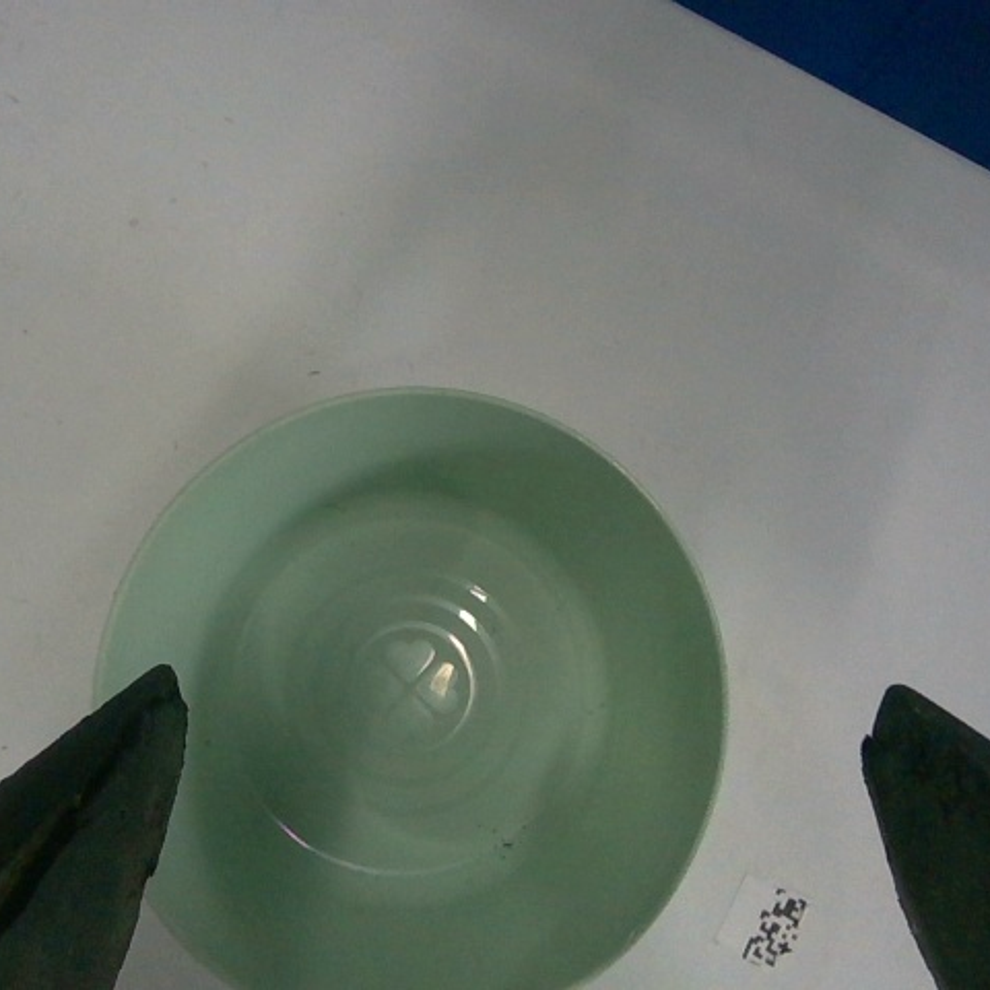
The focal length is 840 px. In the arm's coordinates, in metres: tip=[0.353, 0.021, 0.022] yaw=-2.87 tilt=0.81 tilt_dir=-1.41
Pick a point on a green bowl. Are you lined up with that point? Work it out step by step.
Green bowl: at (432, 628)
Spot straight below the gripper: (436, 730)
Gap right in the image ≈ -0.002 m
Gap up in the image ≈ 0.024 m
Image right, in the arm's axes = (cos(yaw), sin(yaw)) = (cos(-2.87), sin(-2.87)) = (-0.963, -0.268)
Image up, in the arm's axes = (-sin(yaw), cos(yaw)) = (0.268, -0.963)
Move = gap right × image right + gap up × image up = -0.002 × (-0.963, -0.268) + 0.024 × (0.268, -0.963) = (0.008, -0.023) m
New position = tip + move = (0.353, 0.021) + (0.008, -0.023) = (0.361, -0.002) m
Distance to move = √(0.008² + (-0.023)²) = 0.024 m
Lined up (within 0.02 m)? 0.024 ≥ 0.02, so no
